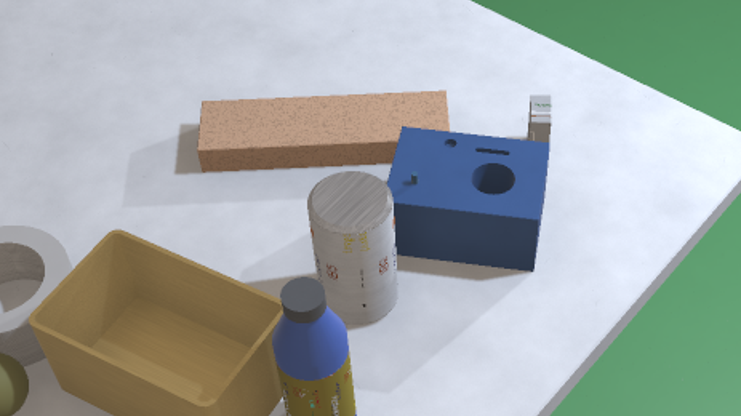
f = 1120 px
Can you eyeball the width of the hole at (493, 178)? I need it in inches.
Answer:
1.5
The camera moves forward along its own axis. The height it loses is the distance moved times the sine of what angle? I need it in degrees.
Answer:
47
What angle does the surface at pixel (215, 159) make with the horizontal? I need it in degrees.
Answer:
90
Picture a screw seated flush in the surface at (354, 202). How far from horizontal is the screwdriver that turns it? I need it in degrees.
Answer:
90
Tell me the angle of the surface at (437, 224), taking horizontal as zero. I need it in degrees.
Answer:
90
